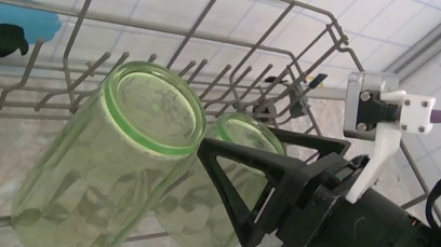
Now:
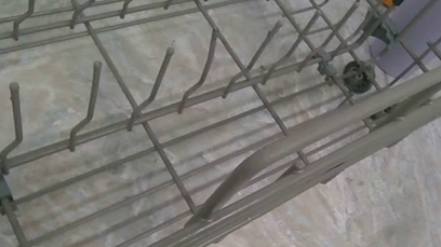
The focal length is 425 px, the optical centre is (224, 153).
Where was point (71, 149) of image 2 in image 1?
out of view
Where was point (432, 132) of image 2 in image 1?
out of view
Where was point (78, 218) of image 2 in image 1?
out of view
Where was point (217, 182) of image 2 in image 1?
out of view
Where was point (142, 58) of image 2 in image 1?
out of view
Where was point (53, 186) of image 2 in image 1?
out of view
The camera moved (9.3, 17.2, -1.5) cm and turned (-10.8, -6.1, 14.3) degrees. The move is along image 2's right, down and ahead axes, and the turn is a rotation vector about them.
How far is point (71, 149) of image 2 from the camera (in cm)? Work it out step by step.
Same point in image 1: out of view, so can't triangulate
Depth ≈ 32.4 cm
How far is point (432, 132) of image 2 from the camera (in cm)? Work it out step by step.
Same point in image 1: out of view, so can't triangulate
Depth ≈ 47.5 cm
